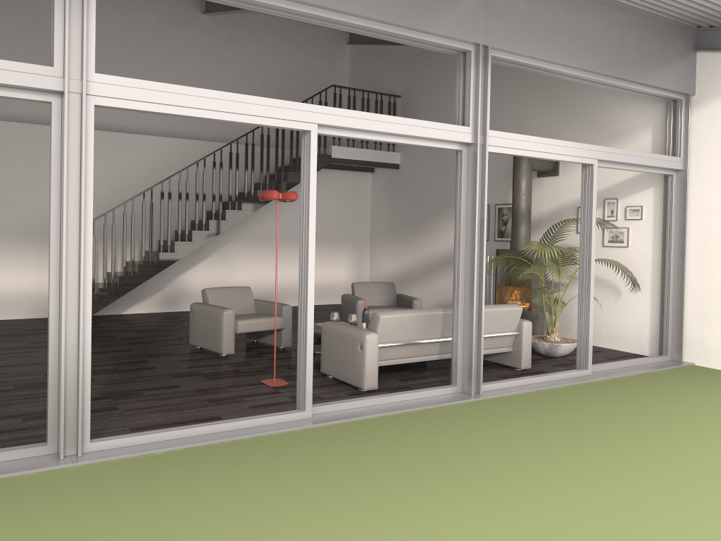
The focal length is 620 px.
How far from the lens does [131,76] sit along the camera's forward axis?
445 inches

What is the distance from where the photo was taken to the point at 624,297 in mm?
7879

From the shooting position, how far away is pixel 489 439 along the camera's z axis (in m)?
4.33

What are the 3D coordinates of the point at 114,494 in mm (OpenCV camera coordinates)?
(-1305, 1314, 3310)

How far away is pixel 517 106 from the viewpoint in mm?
9447

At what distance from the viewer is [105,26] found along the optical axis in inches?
435

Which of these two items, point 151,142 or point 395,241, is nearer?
point 151,142

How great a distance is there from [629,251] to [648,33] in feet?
8.62

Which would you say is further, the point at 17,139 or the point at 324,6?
the point at 17,139

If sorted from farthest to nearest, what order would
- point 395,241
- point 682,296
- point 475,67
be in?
1. point 395,241
2. point 682,296
3. point 475,67

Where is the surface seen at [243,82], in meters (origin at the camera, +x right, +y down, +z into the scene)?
(-2.32, -3.27, 12.44)

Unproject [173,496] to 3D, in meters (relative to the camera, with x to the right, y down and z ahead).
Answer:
(-0.99, 1.32, 3.29)

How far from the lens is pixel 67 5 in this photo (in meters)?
3.68

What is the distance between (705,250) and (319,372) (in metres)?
4.52

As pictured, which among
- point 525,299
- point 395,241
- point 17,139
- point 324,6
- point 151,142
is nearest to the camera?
point 324,6

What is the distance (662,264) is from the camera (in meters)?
7.35

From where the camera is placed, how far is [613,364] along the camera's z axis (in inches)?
263

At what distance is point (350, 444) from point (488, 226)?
634 centimetres

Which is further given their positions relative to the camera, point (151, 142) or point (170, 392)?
point (151, 142)

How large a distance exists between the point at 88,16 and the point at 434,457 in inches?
136

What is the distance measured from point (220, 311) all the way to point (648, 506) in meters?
4.89

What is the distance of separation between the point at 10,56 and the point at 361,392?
28.5ft

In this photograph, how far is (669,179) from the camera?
7221mm
